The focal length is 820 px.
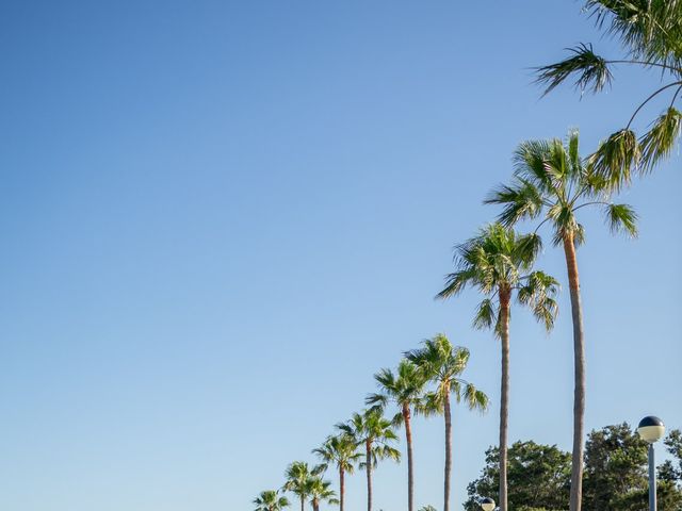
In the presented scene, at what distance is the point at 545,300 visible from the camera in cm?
2603

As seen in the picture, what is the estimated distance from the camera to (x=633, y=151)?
45.3 feet

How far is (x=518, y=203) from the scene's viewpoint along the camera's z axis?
21531mm

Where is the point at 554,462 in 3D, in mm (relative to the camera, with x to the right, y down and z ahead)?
(17441, 16919, 66875)

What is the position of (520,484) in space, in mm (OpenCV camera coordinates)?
(14602, 18675, 66625)

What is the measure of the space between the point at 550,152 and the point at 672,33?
8317 millimetres

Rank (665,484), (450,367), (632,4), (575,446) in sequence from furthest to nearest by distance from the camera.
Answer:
1. (665,484)
2. (450,367)
3. (575,446)
4. (632,4)

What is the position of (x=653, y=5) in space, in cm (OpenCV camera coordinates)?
(476, -380, 1246)

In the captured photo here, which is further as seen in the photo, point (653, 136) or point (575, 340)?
point (575, 340)

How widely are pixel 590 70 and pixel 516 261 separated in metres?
9.68

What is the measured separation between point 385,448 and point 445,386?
17.9 metres

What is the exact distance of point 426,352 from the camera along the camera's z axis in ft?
115

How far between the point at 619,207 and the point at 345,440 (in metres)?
39.7

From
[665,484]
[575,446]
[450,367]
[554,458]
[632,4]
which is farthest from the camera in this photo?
[554,458]

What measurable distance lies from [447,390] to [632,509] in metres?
26.3

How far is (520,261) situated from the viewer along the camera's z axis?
75.0 ft

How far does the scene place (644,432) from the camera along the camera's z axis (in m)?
12.2

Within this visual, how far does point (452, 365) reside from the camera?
3488cm

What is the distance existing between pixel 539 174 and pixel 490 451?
58.5 m

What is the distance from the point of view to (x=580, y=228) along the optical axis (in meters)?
21.8

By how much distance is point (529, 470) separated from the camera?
220 ft

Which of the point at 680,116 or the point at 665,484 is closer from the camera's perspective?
the point at 680,116

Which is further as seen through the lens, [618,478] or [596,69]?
[618,478]
